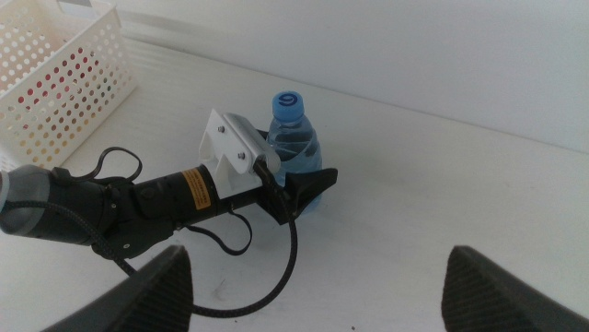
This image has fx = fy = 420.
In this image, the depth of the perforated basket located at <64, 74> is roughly 0.559 metres.
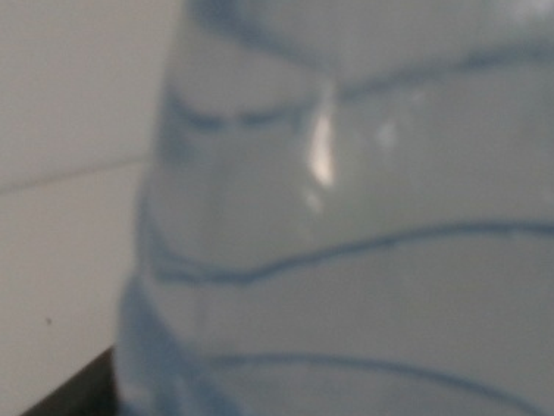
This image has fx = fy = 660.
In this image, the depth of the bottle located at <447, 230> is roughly 0.272 metres.
